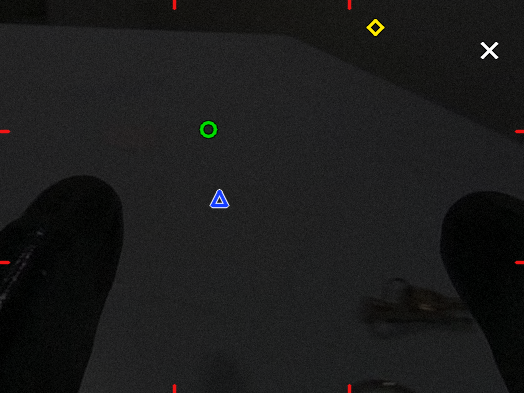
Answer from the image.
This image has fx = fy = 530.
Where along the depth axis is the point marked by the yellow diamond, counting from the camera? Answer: 860 mm
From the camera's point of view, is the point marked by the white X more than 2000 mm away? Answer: no
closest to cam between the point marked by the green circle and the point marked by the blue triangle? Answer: the point marked by the blue triangle
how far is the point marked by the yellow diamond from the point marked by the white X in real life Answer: 180 mm
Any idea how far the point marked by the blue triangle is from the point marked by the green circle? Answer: 120 mm
